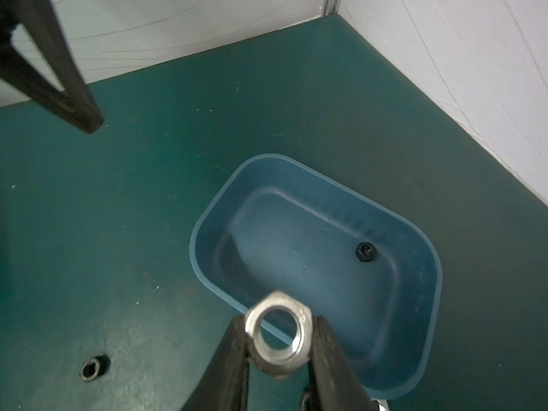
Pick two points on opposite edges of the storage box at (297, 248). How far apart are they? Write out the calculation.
True size ≈ 26.2 cm
Endpoints: (215, 195), (432, 336)
Size in the image = √((432 − 215)² + (336 − 195)²) = 259 px
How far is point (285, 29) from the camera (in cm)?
56.2
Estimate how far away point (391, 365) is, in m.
0.251
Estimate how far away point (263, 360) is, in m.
0.070
